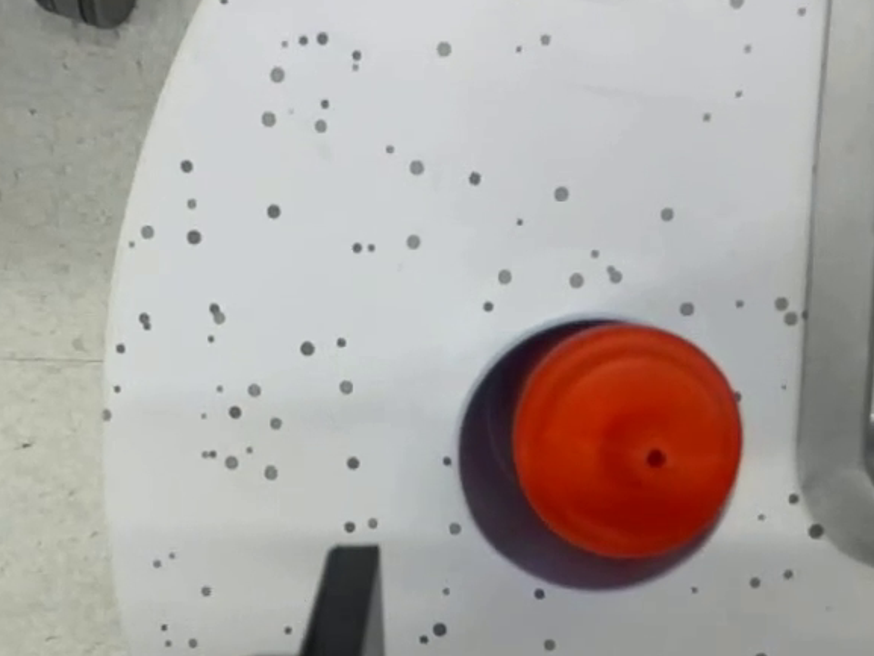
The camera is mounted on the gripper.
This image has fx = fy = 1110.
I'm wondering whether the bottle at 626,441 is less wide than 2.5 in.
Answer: Yes.
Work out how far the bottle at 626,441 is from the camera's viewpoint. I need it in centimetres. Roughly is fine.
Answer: About 16 cm.
